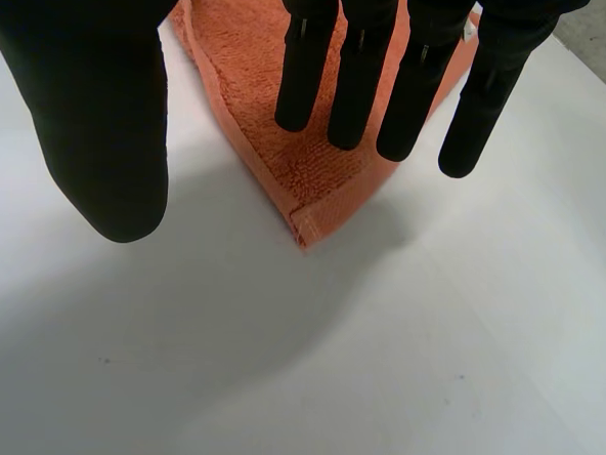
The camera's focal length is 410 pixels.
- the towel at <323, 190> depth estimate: 175 millimeters
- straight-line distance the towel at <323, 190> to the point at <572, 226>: 185 millimeters
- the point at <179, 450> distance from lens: 127 millimeters
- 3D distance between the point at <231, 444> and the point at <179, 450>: 16 millimeters
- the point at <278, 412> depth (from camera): 141 millimeters
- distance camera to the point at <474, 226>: 213 millimeters
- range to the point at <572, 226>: 258 millimeters
